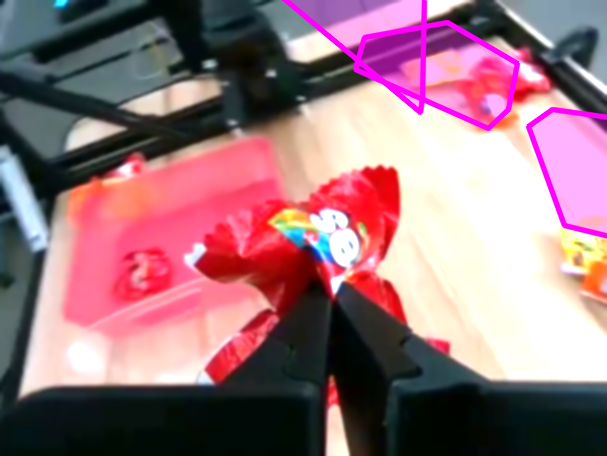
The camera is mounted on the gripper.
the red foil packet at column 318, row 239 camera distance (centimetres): 10.7
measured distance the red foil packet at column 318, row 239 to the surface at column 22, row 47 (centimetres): 105.2
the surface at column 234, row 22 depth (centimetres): 52.5
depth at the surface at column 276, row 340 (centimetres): 7.1
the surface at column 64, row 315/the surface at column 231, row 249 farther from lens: surface at column 64, row 315
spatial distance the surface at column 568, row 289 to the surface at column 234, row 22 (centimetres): 48.5
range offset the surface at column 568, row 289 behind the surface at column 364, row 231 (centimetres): 26.4
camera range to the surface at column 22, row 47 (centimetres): 86.5
